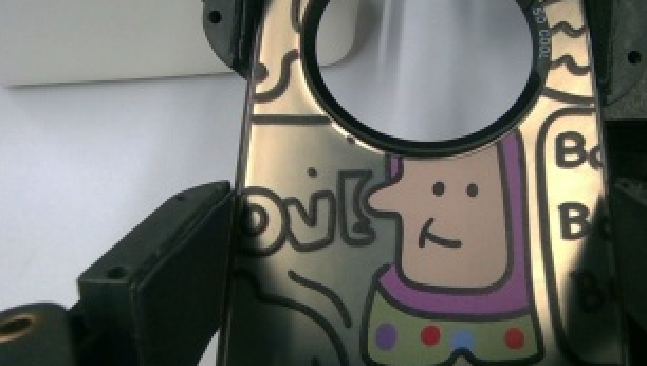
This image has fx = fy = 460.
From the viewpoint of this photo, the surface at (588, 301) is 0.077 m away.
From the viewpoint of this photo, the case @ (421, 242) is 0.084 m away.
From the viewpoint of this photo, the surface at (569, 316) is 0.077 m away.
